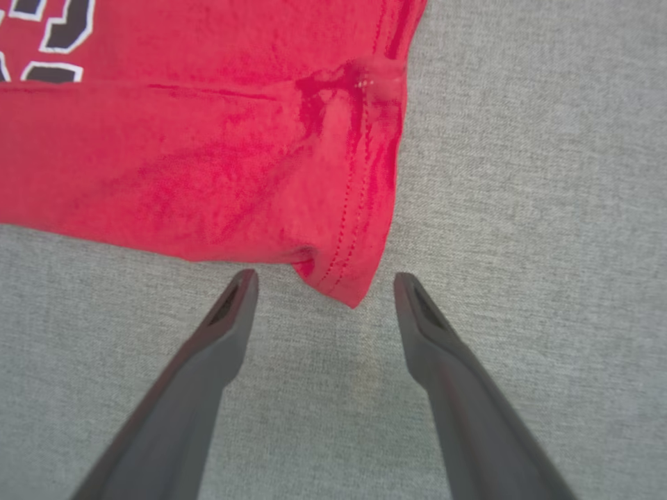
the surface at x=17, y=221 depth estimate: 14 cm
the surface at x=479, y=203 depth estimate: 14 cm
the surface at x=588, y=90 depth estimate: 14 cm
the surface at x=149, y=453 depth estimate: 5 cm
the surface at x=599, y=44 depth estimate: 15 cm
